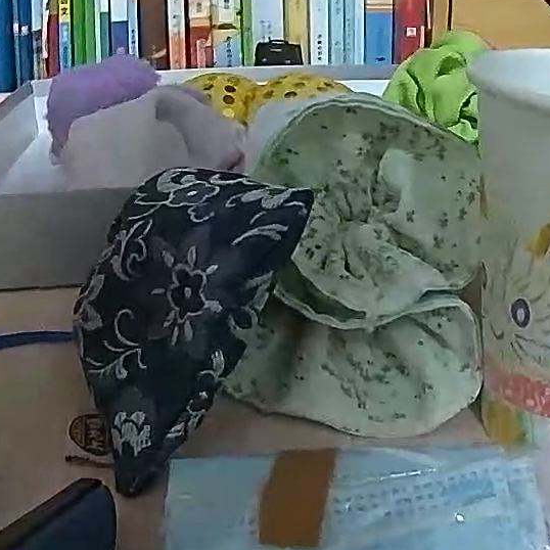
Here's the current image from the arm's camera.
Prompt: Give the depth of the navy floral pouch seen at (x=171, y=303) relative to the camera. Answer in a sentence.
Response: The depth of the navy floral pouch seen at (x=171, y=303) is 164 millimeters.

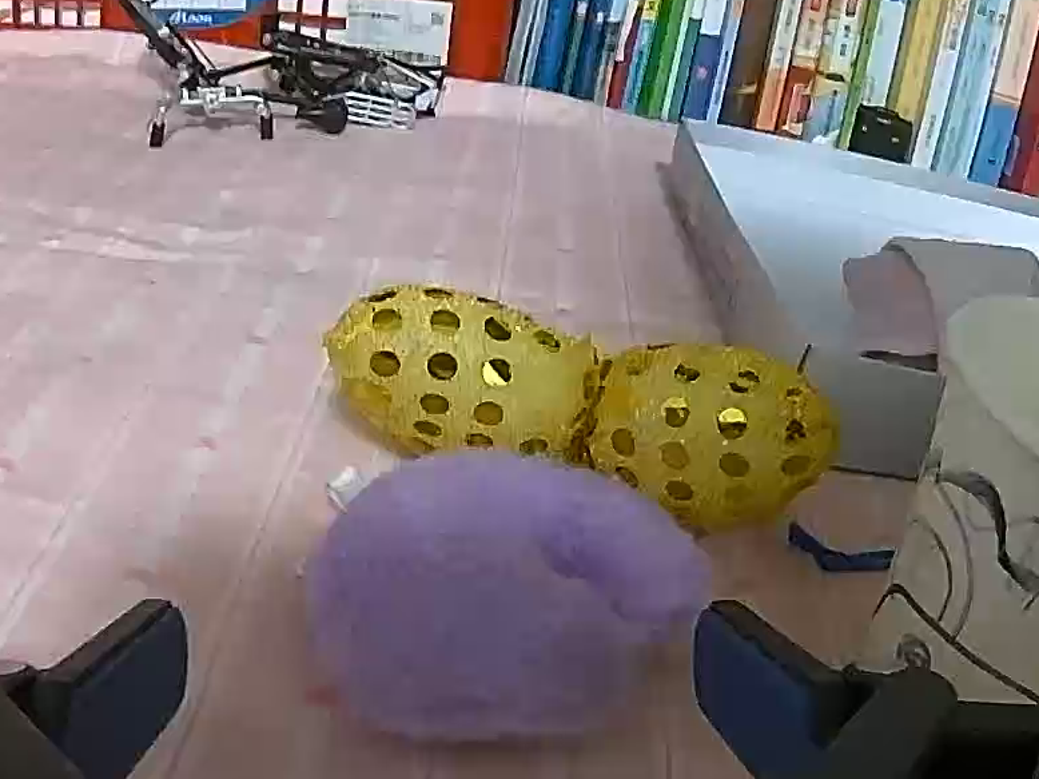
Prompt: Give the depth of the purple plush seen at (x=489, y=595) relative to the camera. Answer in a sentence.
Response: The depth of the purple plush seen at (x=489, y=595) is 164 millimeters.

